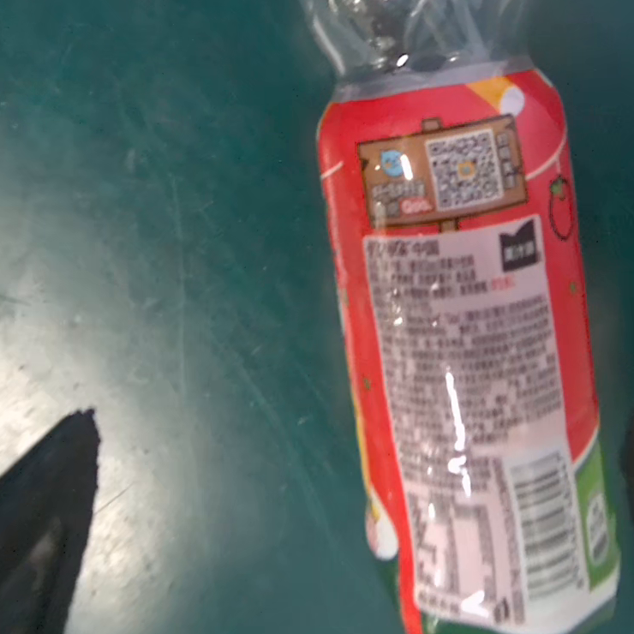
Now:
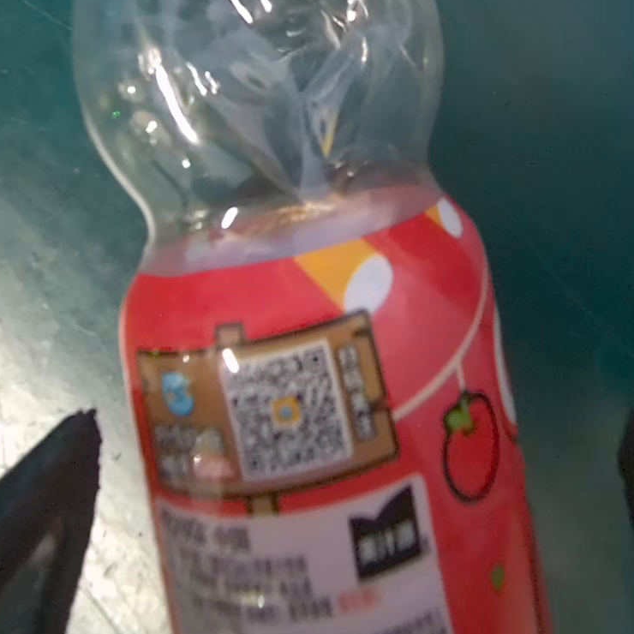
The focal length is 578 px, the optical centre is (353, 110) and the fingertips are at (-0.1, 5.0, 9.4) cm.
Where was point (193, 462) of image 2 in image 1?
[401, 204]
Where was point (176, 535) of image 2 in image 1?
[381, 256]
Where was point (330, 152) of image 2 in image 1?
[482, 24]
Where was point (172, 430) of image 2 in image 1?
[387, 187]
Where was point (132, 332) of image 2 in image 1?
[339, 136]
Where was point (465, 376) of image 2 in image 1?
[560, 166]
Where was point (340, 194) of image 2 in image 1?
[487, 50]
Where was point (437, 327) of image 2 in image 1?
[548, 132]
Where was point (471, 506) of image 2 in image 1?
[562, 242]
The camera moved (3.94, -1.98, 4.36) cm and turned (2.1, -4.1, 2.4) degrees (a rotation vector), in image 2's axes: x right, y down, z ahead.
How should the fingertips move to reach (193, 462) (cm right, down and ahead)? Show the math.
Match in image 1: (401, 204)
Lens distortion: small
Without the rotation = (401, 204) rotated by (-2.1, 4.1, -2.4) degrees = (448, 224)
Shift in x = 448 - 193 = 255 px
Pixels from centre = 448 - 353 = 95 px
Depth = (focal length · move right - pixels from centre · move ahead) / shift = (578 · 3.94 - 95 · 4.36) / 255 = (2277.32 - 414.2) / 255 = 1863.12 / 255 = 7.3 cm
Right of the camera ≈ -2.0 cm
Down from the camera ≈ 4.2 cm
From the fingertips = (right, down, depth) - fingertips = (-2.0, 4.2, 7.3) - (-0.1, 5.0, 9.4) = (-1.9, -0.8, -2.1) cm
Between the fingers? maybe
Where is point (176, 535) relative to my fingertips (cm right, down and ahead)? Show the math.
Match in image 1: (381, 256)
Lens distortion: small
Without the rotation = (381, 256) rotated by (-2.1, 4.1, -2.4) degrees = (430, 278)
Shift in y = 278 - 535 = -257 px
Pixels from centre = 278 - 110 = 168 px
Depth = (focal length · move down - pixels from centre · move ahead) / shift = (578 · (-1.98) - 168 · 4.36) / (-257) = (-1144.44 - 732.48) / (-257) = -1876.92 / (-257) = 7.3 cm
Right of the camera ≈ -2.2 cm
Down from the camera ≈ 5.0 cm
From the fingertips = (right, down, depth) - fingertips = (-2.2, 5.0, 7.3) - (-0.1, 5.0, 9.4) = (-2.1, 0.0, -2.1) cm
Between the fingers? maybe
